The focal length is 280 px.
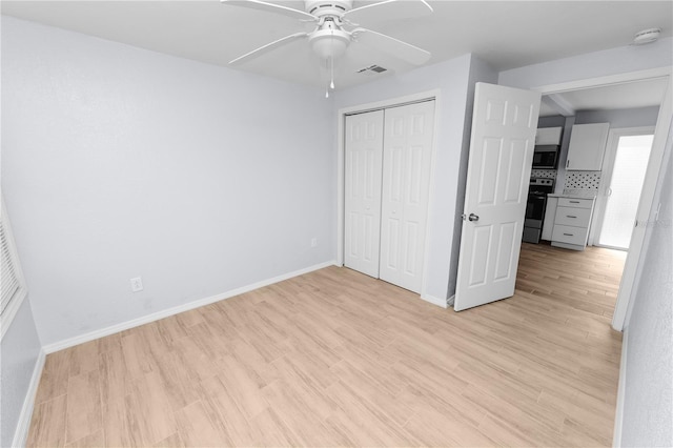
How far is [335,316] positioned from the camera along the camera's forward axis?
2725 millimetres

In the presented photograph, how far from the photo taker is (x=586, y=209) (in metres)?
4.72

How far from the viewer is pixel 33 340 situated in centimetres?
197

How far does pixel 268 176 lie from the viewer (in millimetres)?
3178

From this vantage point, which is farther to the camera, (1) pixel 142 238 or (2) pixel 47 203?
(1) pixel 142 238

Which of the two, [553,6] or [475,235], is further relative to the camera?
[475,235]

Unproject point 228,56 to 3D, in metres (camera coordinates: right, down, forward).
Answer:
(-0.94, -1.46, 2.43)

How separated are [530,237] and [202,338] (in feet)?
18.4

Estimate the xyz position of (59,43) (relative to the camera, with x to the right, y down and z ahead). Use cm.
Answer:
(-194, -126, 195)

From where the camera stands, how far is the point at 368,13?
120 centimetres

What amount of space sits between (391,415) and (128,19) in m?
3.00

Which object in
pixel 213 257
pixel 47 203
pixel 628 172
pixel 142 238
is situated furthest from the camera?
pixel 628 172

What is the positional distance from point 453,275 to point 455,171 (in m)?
1.05

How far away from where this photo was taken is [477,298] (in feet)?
9.29

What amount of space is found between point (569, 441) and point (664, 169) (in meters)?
2.11

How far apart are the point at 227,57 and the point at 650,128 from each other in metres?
6.20

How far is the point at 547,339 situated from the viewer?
7.70 ft

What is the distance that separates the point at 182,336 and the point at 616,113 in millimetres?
7000

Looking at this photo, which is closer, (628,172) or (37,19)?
(37,19)

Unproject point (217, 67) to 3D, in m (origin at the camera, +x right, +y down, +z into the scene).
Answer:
(-1.14, -1.49, 2.66)

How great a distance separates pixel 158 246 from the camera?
256 cm

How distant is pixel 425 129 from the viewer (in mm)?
2857

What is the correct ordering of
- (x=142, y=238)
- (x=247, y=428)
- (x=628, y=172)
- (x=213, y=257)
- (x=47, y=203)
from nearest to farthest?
(x=247, y=428), (x=47, y=203), (x=142, y=238), (x=213, y=257), (x=628, y=172)
